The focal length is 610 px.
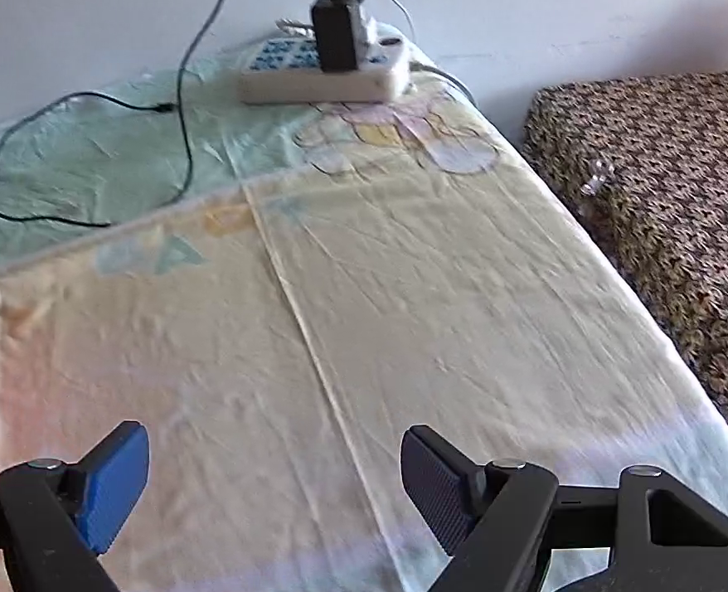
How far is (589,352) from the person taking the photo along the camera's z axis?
339 mm

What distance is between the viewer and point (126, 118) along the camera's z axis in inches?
23.90

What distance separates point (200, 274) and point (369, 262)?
0.116m

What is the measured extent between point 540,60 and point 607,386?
652mm

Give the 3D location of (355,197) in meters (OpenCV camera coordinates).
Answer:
(-0.006, -0.073, 0.460)

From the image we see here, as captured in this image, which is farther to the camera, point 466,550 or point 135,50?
point 135,50

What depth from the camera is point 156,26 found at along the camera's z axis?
0.653 m

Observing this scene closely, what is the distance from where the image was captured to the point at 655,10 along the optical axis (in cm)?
82.5

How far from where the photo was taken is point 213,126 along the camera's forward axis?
568mm

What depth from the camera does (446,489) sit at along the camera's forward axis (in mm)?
108

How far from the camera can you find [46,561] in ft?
0.202

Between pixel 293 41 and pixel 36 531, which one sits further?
pixel 293 41

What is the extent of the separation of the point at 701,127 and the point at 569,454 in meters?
0.638

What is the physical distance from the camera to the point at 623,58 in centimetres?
86.7

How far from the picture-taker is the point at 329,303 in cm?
38.6

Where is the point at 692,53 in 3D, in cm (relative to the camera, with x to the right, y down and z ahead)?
(57.3, -40.1, 89.8)

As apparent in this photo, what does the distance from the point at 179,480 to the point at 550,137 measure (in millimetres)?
685

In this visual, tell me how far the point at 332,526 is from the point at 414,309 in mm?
145

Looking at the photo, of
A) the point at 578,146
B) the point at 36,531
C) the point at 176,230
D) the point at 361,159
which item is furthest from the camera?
the point at 578,146

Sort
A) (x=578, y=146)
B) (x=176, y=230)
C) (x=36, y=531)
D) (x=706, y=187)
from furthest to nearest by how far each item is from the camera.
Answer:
(x=578, y=146), (x=706, y=187), (x=176, y=230), (x=36, y=531)

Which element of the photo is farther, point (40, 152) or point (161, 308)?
point (40, 152)

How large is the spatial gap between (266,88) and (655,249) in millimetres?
422

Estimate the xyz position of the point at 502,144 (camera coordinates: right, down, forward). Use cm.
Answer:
(11.7, -12.4, 50.0)
